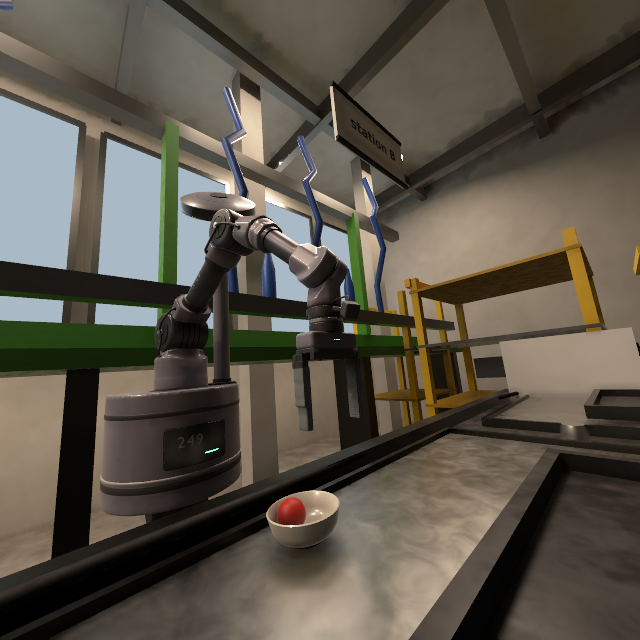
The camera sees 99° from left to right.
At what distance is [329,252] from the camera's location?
0.486m

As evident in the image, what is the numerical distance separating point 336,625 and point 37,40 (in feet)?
15.812

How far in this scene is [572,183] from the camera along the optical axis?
381.5cm

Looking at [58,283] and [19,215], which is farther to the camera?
[19,215]

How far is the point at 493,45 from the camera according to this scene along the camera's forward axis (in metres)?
3.066

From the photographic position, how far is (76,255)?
111.45 inches

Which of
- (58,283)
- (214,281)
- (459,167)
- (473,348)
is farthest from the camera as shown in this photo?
(459,167)

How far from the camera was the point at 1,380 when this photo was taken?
2340mm

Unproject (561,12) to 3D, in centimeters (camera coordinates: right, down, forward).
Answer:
(248.6, -316.5, 281.6)

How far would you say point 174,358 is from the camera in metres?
0.740

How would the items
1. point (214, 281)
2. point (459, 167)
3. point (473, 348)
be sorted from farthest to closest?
point (459, 167) > point (473, 348) > point (214, 281)

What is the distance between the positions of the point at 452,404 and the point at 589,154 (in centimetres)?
423.7

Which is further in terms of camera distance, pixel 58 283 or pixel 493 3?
pixel 493 3

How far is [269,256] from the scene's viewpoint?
5.952 feet

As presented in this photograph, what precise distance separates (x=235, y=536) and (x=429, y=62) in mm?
4558

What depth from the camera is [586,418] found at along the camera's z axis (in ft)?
3.567

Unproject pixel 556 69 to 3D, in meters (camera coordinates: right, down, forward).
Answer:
(2.926, -3.099, 3.384)

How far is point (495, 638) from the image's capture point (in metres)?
0.255

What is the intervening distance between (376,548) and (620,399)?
1642mm

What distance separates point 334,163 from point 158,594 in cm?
525.8

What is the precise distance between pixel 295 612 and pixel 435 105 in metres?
4.991

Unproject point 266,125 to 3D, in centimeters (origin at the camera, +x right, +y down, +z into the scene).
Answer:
(-74.9, -272.2, 382.8)

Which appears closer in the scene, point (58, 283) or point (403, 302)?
point (58, 283)
